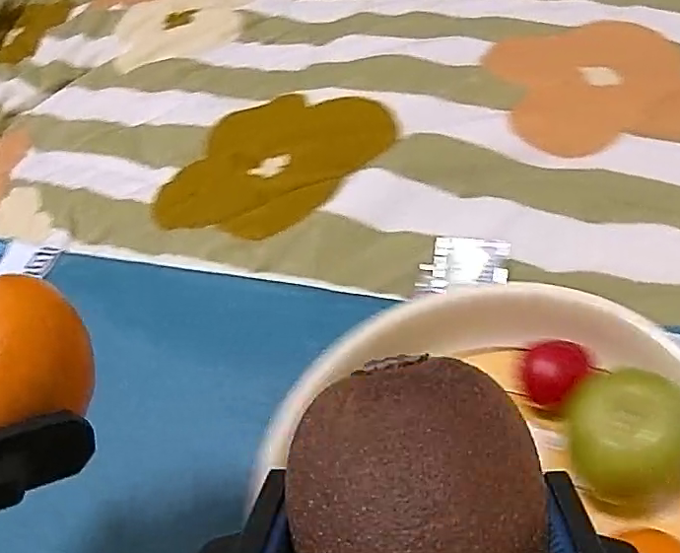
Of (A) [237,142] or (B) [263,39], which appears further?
(B) [263,39]

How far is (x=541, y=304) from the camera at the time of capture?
258 mm

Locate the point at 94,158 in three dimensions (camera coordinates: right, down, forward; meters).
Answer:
(-0.368, -0.180, 0.841)

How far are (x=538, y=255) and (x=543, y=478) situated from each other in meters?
0.473

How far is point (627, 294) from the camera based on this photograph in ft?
1.608

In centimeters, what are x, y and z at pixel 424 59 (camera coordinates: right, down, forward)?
(10.3, -28.4, 74.8)

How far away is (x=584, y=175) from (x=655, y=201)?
0.081m

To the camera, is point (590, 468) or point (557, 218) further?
point (557, 218)

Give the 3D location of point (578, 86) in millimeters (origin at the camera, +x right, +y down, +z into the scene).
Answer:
(277, -234, 661)

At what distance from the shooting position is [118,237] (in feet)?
2.329

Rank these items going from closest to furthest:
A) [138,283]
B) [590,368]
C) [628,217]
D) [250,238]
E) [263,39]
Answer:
[590,368]
[138,283]
[628,217]
[250,238]
[263,39]

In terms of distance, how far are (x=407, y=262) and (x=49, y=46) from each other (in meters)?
0.922

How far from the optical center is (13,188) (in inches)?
33.91

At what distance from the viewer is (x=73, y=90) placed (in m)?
0.980

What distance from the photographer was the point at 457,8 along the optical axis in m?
0.815

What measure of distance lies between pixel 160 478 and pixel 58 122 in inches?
33.03

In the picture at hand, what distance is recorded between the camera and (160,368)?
1.088 feet

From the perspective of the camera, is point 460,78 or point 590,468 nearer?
point 590,468

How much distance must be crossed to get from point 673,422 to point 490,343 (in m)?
0.100

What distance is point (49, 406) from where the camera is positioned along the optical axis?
13.7 centimetres

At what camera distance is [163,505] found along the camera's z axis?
27.7 cm

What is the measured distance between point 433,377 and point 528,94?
64.2 centimetres

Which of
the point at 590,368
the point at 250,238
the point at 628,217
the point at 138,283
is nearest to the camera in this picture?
the point at 590,368
